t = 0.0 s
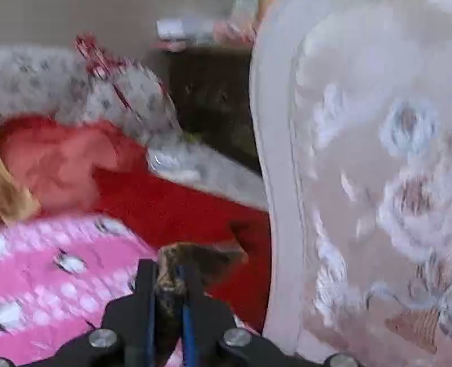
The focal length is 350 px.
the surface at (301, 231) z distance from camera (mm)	328
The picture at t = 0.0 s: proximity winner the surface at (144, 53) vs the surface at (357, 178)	surface at (357, 178)
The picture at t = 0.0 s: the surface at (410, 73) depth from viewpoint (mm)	214
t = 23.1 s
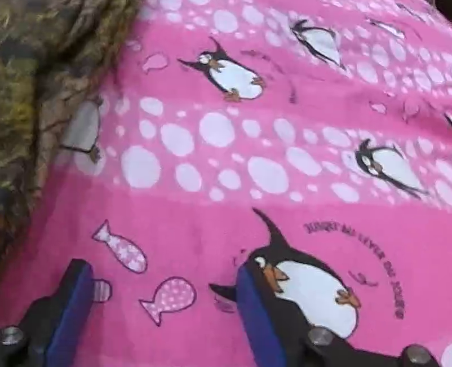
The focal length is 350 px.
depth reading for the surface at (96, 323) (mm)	95
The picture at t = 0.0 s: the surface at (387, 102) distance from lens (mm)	234
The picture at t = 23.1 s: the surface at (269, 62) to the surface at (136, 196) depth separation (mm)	90
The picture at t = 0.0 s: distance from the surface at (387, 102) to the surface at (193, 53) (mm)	877
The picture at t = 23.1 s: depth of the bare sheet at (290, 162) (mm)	168
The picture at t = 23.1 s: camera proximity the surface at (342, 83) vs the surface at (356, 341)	surface at (356, 341)
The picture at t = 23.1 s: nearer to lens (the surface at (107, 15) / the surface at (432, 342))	surface at (432, 342)
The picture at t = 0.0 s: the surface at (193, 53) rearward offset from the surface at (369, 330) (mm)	718
